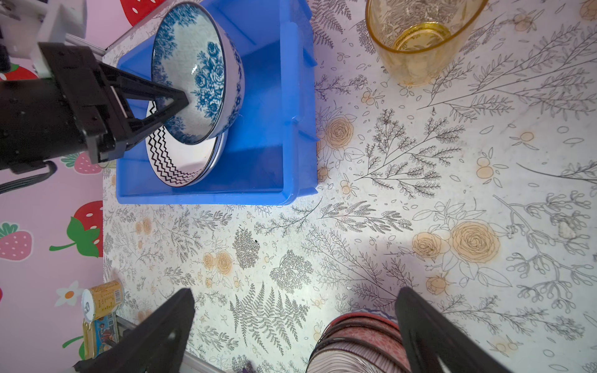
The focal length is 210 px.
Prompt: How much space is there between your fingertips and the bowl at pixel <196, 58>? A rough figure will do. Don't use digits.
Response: twenty-five centimetres

